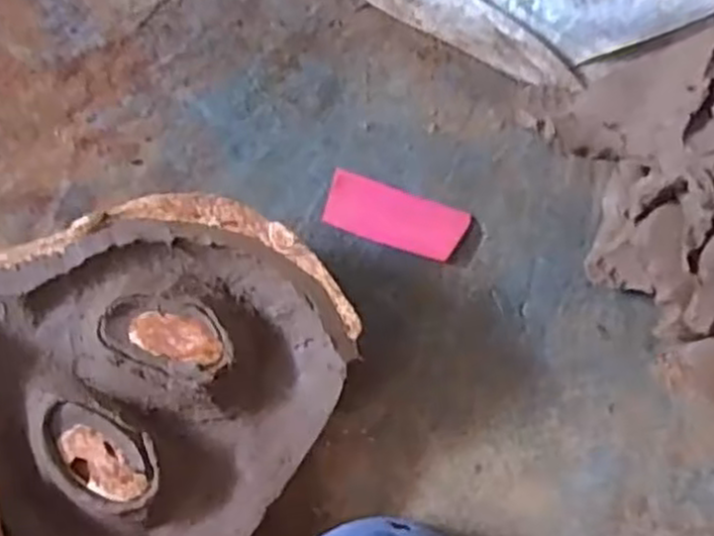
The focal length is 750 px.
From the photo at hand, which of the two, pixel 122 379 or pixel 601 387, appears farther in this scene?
pixel 601 387

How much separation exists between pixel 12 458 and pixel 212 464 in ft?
0.429

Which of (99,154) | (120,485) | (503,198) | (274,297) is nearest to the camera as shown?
(120,485)

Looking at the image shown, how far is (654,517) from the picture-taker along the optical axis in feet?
1.920

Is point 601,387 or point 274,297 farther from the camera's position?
point 601,387

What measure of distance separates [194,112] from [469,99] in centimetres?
22.0

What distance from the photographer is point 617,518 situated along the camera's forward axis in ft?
1.897

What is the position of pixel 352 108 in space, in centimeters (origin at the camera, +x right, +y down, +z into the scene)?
(-0.7, -12.4, 61.3)

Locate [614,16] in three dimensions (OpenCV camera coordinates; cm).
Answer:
(20.1, -19.8, 65.3)

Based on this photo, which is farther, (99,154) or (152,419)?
(99,154)

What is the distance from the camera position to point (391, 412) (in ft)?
1.855

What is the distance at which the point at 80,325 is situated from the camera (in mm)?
491

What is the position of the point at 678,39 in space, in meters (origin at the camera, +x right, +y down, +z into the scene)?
(0.252, -0.179, 0.655)

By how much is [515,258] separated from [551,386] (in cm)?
10.4

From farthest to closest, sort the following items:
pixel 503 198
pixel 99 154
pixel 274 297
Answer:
pixel 503 198 > pixel 99 154 > pixel 274 297

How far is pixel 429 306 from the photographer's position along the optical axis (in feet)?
1.927

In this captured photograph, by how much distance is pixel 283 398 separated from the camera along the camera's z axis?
20.00 inches

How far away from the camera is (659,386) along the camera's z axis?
0.612 m

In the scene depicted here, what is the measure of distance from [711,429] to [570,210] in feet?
0.661

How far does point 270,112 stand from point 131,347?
224mm

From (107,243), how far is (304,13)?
0.851 ft

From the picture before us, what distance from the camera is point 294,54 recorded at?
617 millimetres

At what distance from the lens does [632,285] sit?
60.8 cm
